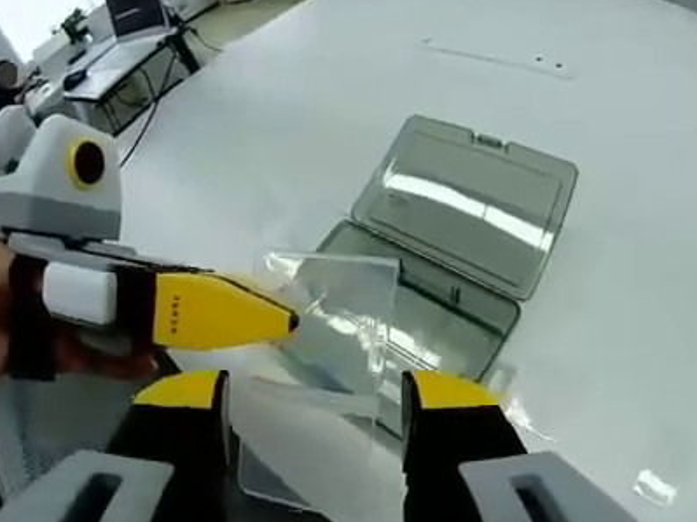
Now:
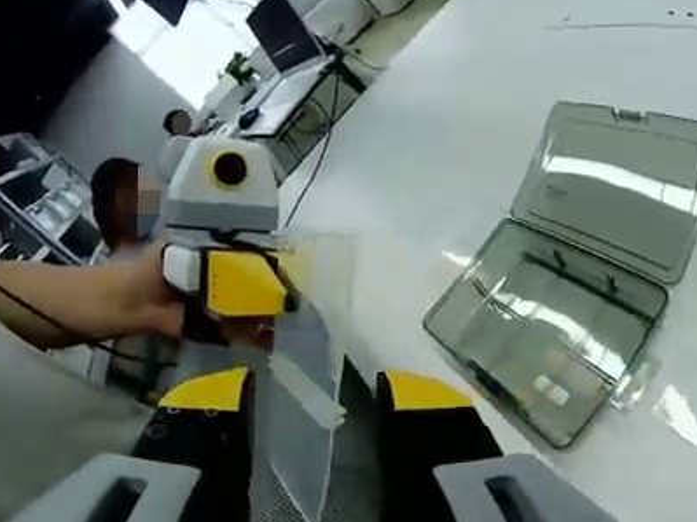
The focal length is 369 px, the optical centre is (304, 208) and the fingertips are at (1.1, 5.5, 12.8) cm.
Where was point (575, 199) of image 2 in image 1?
[419, 211]
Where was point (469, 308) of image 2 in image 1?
[299, 305]
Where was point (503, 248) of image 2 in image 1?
[339, 249]
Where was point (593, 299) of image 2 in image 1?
[434, 308]
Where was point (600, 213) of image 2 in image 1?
[446, 228]
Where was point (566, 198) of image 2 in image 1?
[410, 208]
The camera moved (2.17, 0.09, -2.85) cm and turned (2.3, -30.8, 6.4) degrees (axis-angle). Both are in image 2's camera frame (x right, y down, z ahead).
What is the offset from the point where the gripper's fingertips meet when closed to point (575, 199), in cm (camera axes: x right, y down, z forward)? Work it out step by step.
Same point in image 1: (419, 211)
Lens distortion: too large to triangulate
Depth ≈ 23.6 cm
Right of the camera ≈ 21.6 cm
Down from the camera ≈ -0.7 cm
From the fingertips = (right, down, depth) - fingertips = (21.6, -0.7, 23.6) - (1.1, 5.5, 12.8) = (20.5, -6.2, 10.8) cm
Between the fingers? no
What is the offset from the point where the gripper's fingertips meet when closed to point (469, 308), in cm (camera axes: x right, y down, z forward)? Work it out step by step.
Same point in image 1: (299, 305)
Lens distortion: too large to triangulate
Depth ≈ 29.1 cm
Right of the camera ≈ 14.4 cm
Down from the camera ≈ 8.7 cm
From the fingertips = (right, down, depth) - fingertips = (14.4, 8.7, 29.1) - (1.1, 5.5, 12.8) = (13.3, 3.2, 16.3) cm
Between the fingers? no
